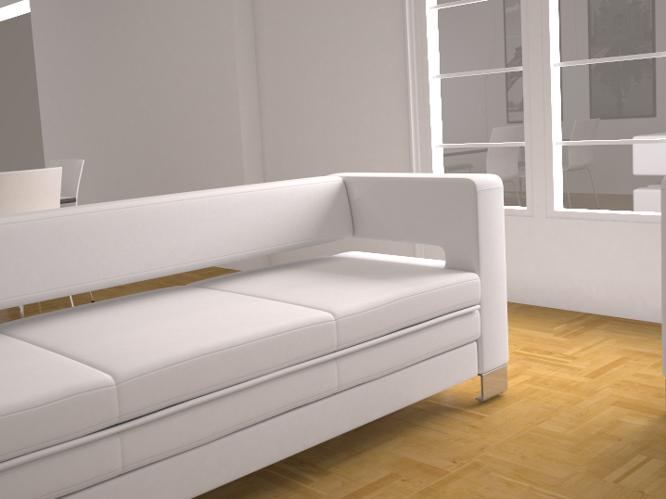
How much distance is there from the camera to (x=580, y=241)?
4.35 meters

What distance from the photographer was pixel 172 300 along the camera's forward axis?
2.70 m

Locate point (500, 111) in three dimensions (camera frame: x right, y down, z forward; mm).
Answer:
(935, -772, 4621)

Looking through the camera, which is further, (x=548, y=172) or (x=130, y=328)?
(x=548, y=172)

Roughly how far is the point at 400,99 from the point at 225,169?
1635mm

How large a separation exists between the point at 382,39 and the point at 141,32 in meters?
2.48

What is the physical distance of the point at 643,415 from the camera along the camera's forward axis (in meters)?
2.94

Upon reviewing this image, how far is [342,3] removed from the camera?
526cm

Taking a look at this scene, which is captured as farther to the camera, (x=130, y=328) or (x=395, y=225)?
(x=395, y=225)

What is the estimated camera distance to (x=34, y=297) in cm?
245

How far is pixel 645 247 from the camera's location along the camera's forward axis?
411cm

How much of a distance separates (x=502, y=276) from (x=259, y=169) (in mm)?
3232

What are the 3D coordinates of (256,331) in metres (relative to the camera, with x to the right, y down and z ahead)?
(-0.21, 0.23, 2.29)

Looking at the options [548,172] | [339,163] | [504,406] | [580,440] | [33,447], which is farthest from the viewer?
[339,163]

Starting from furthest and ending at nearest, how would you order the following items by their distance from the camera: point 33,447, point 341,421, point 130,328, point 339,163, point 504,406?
point 339,163 → point 504,406 → point 341,421 → point 130,328 → point 33,447

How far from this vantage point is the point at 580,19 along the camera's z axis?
421 cm

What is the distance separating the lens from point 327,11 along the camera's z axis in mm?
5362

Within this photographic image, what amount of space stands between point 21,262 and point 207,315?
22.8 inches

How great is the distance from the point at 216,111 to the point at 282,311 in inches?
151

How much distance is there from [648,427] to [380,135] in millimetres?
2810

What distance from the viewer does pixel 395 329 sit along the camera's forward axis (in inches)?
106

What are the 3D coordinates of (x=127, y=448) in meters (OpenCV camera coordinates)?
(-0.50, 0.49, 2.01)

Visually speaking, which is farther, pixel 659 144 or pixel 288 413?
pixel 659 144
